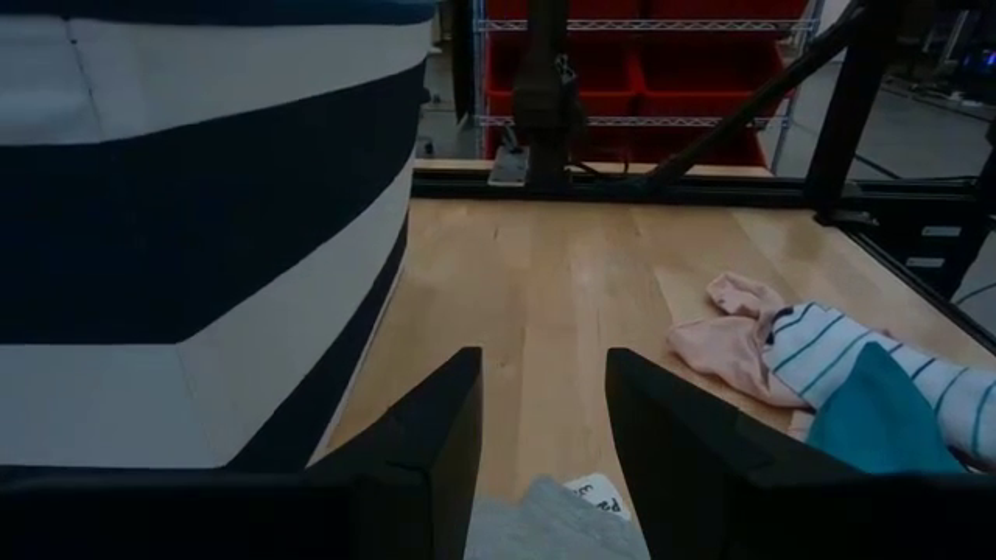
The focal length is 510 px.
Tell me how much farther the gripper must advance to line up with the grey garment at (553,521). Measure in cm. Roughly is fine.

The grey garment at (553,521) is 12 centimeters ahead.

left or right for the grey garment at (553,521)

That's right.

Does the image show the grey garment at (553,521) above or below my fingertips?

In the image, the grey garment at (553,521) is below the fingertips.

